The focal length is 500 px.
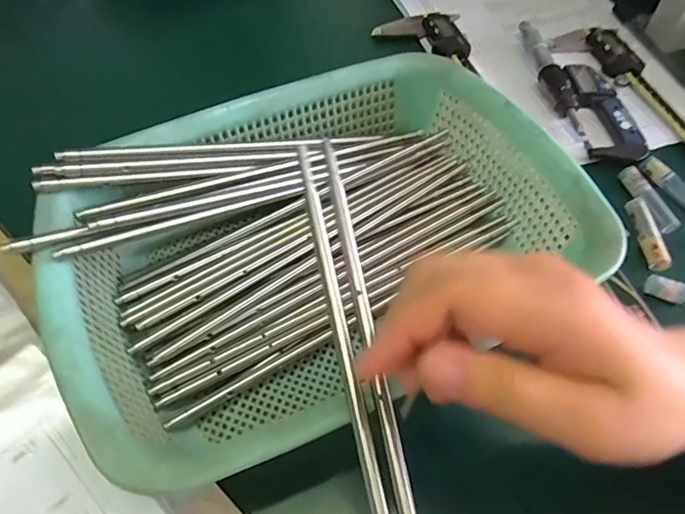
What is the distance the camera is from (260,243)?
0.329 metres

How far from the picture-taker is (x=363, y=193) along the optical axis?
0.350m

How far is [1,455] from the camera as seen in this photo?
25.0 cm

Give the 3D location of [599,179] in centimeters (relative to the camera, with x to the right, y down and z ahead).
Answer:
(20.5, -6.2, 39.9)

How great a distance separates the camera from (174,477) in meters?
0.207

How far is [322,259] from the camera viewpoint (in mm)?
240

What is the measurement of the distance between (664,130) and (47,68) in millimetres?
606

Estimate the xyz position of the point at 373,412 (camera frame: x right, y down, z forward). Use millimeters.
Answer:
(13, 68, 217)

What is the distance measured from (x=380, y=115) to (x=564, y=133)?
16.1cm

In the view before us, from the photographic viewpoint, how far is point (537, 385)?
159 millimetres

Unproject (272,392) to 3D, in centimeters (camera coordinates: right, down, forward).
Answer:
(-4.2, 8.1, 29.8)

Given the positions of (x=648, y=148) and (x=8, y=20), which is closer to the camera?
(x=648, y=148)

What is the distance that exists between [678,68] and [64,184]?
52.3 centimetres

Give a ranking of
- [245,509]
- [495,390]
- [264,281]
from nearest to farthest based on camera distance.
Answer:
[495,390] → [245,509] → [264,281]

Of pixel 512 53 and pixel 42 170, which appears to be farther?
pixel 512 53

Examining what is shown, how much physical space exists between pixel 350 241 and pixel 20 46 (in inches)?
18.85

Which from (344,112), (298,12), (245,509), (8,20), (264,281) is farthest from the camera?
(298,12)

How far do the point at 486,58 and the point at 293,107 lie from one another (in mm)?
238

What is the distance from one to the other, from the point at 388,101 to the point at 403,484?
0.895 ft

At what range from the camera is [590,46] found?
47.2 centimetres

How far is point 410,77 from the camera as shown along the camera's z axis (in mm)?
365

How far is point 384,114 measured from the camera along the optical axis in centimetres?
38.6
